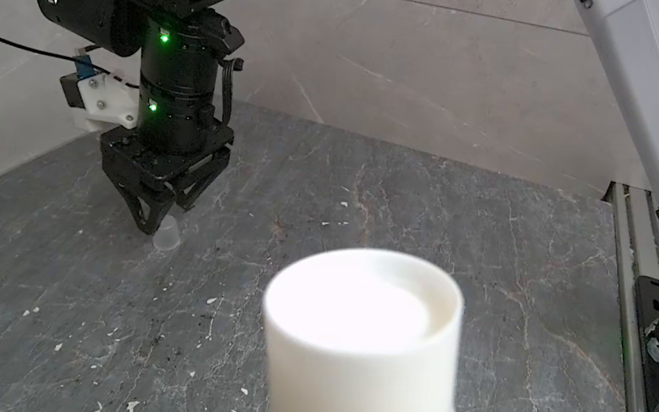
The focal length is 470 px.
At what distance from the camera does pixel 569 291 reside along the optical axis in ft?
1.53

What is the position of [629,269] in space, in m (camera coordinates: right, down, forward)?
(0.338, 0.067, 0.496)

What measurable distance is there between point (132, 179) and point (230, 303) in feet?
0.43

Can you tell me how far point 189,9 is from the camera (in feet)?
1.09

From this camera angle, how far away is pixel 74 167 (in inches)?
24.13

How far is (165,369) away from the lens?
1.229 feet

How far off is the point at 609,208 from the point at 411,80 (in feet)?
1.09

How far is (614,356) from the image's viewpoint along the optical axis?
398 mm

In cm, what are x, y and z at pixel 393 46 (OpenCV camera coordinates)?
(10.0, -22.3, 71.6)

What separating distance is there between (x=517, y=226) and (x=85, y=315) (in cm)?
46.8

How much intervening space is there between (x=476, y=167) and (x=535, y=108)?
113mm

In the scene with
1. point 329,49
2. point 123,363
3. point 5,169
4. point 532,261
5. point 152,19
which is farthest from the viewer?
point 329,49

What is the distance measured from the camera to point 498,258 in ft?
1.65

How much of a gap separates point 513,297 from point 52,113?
636 mm

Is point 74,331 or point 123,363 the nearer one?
point 123,363

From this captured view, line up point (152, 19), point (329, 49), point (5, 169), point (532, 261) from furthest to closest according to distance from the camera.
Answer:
point (329, 49) > point (5, 169) > point (532, 261) > point (152, 19)

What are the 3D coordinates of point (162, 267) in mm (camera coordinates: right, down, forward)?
(-164, 58, 471)

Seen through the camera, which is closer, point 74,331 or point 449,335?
point 449,335

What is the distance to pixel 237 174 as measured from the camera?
24.47 inches

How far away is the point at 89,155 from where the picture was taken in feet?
2.09

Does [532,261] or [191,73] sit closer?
[191,73]

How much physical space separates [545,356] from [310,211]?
0.29 m

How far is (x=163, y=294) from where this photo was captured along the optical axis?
1.446 feet
